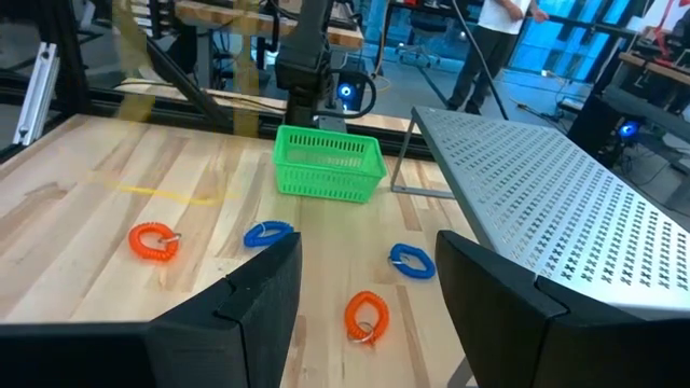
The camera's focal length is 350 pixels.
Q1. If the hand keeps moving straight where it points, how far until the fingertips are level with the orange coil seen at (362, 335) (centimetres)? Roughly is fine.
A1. Around 16 cm.

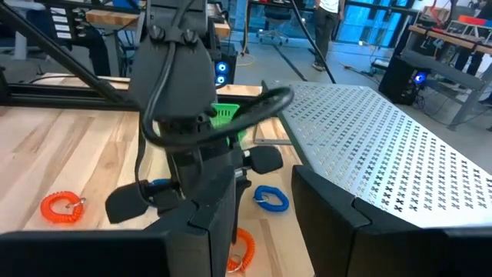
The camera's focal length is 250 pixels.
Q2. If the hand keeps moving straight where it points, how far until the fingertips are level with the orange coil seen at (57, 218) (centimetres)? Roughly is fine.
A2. Around 16 cm.

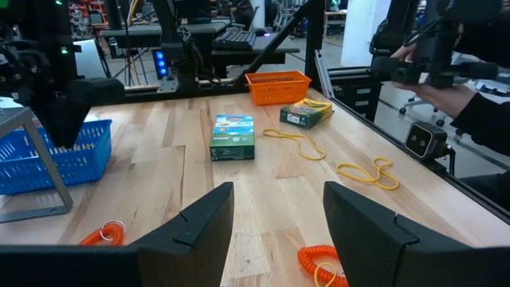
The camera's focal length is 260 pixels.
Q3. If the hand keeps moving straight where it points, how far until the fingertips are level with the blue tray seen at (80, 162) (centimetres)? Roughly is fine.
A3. Around 23 cm.

